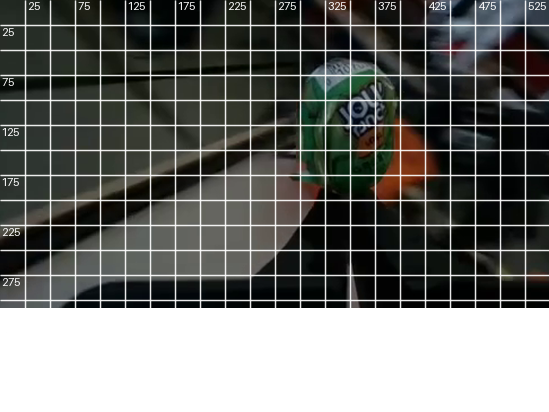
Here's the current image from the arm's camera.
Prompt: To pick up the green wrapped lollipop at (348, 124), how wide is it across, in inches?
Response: 1.1 inches

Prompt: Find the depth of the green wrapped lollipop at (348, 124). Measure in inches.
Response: 3.7 inches

